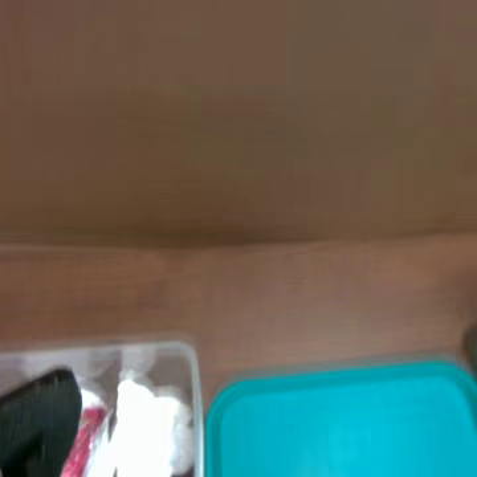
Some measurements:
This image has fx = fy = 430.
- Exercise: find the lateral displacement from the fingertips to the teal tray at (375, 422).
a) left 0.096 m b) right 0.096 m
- b)
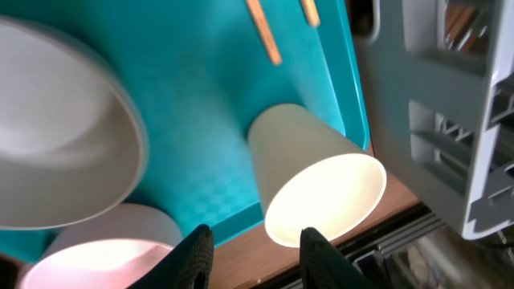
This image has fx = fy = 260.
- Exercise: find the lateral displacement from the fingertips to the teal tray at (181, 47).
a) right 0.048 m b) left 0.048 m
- b)
